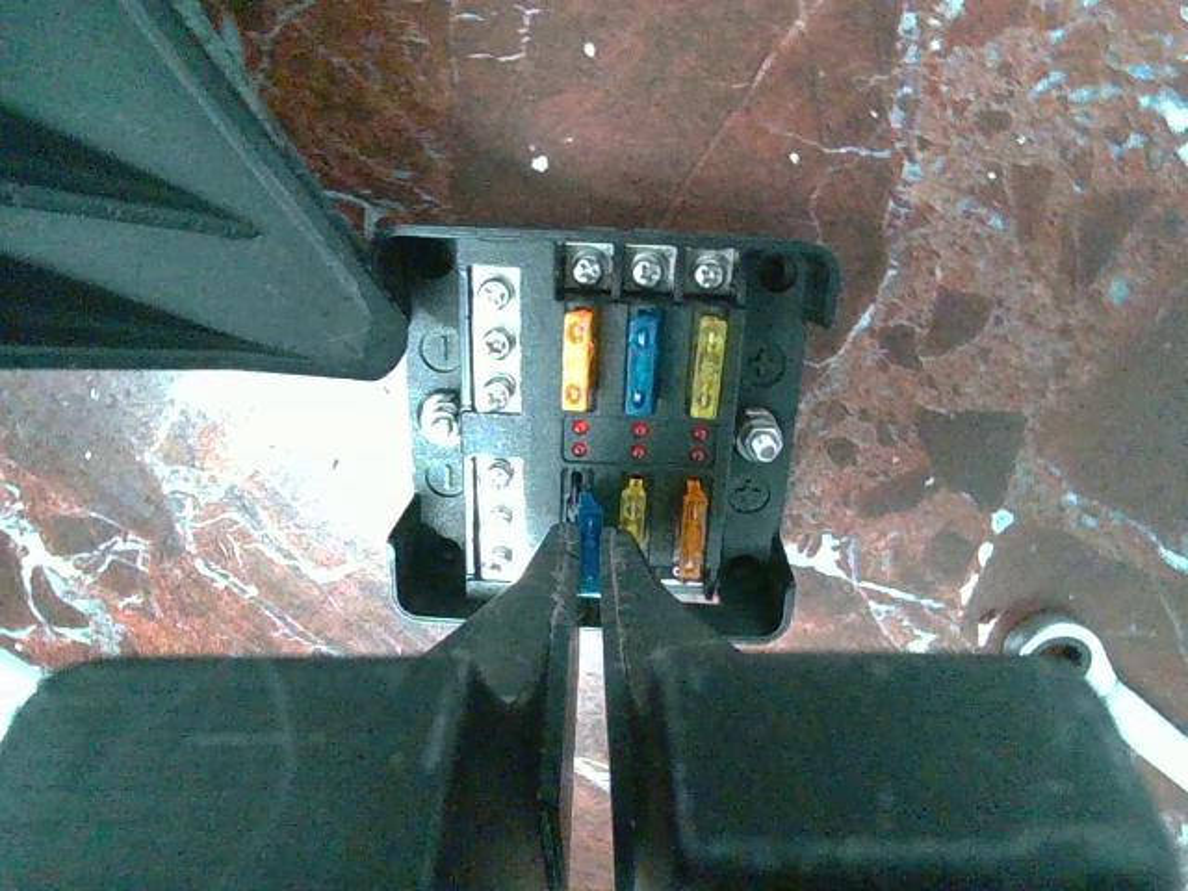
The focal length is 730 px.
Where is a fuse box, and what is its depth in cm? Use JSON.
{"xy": [604, 379], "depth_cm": 14.5}
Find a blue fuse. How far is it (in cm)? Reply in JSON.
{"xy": [645, 323], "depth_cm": 13.8}
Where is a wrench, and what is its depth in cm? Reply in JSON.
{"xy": [1049, 635], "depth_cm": 18.1}
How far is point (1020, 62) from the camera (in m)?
0.146
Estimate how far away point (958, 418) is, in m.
0.171
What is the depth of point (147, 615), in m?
0.204
